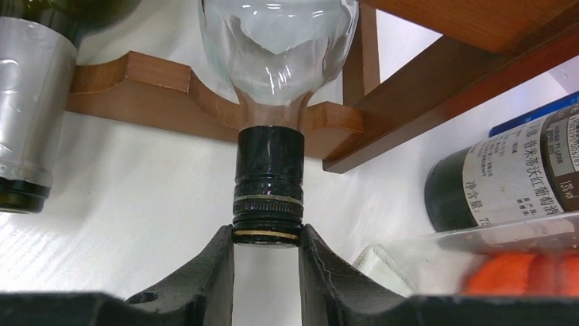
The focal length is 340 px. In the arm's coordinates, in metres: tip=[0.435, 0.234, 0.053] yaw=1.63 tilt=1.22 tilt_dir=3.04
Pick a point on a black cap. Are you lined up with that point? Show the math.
Black cap: pixel (269, 161)
Going straight down, the gripper lands at: (267, 230)
Error right in the picture ≈ -0.008 m
Error up in the picture ≈ 0.023 m
Picture right, in the arm's axes = (cos(yaw), sin(yaw)) = (cos(1.63), sin(1.63)) = (-0.059, 0.998)
Picture up, in the arm's axes = (-sin(yaw), cos(yaw)) = (-0.998, -0.059)
Move = error right × picture right + error up × picture up = -0.008 × (-0.059, 0.998) + 0.023 × (-0.998, -0.059) = (-0.022, -0.009) m
New position = tip + move = (0.435, 0.234) + (-0.022, -0.009) = (0.413, 0.225) m
Length of the move = √((-0.022)² + (-0.009)²) = 0.024 m
Lined up (within 0.02 m)? 0.024 ≥ 0.02, so no
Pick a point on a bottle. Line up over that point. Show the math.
Bottle: pixel (534, 172)
Going straight down, the gripper lands at: (267, 230)
Error right in the picture ≈ 0.131 m
Error up in the picture ≈ 0.032 m
Picture right, in the arm's axes = (cos(yaw), sin(yaw)) = (cos(1.63), sin(1.63)) = (-0.059, 0.998)
Picture up, in the arm's axes = (-sin(yaw), cos(yaw)) = (-0.998, -0.059)
Move = error right × picture right + error up × picture up = 0.131 × (-0.059, 0.998) + 0.032 × (-0.998, -0.059) = (-0.040, 0.129) m
New position = tip + move = (0.435, 0.234) + (-0.040, 0.129) = (0.395, 0.363) m
Length of the move = √((-0.040)² + 0.129²) = 0.135 m
Lined up to begin with (within 0.02 m)? 0.135 ≥ 0.02, so no
